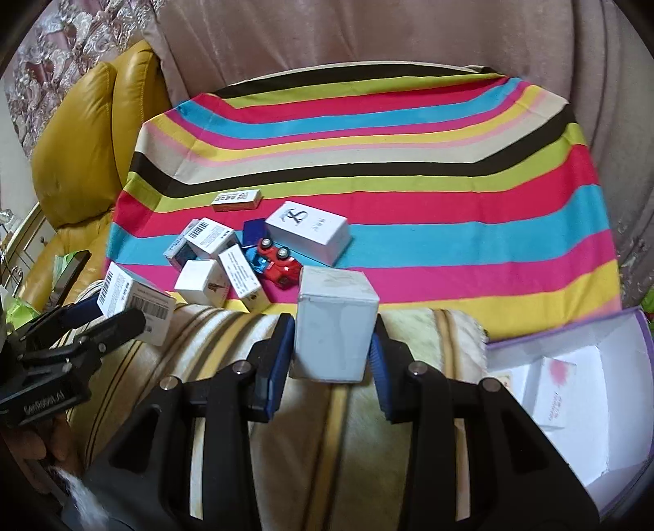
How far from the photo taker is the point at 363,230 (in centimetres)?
29.0

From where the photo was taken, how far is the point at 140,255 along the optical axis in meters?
0.334

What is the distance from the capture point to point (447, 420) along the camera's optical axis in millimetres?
50

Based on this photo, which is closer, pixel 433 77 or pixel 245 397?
pixel 245 397

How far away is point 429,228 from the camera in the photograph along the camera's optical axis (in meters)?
0.276

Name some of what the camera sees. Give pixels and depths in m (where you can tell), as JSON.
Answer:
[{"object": "brightly striped cloth", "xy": [450, 196], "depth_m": 0.309}, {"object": "black brush-stroke logo", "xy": [296, 216], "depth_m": 0.269}, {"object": "yellow leather armchair", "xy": [82, 143]}]

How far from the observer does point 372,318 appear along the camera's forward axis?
9.8 cm

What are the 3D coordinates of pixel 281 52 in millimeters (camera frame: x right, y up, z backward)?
(-131, 519, -489)

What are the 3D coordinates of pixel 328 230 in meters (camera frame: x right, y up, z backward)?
(-0.003, 0.022, -0.245)

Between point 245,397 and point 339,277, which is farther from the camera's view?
point 339,277

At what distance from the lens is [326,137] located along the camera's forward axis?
48.8 centimetres

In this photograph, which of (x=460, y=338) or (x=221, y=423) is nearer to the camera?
(x=221, y=423)

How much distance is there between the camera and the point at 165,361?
0.138m

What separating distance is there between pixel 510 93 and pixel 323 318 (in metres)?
0.600

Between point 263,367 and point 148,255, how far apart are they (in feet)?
1.240

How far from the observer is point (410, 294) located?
224 mm

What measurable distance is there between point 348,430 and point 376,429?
13 millimetres

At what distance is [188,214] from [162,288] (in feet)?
0.524
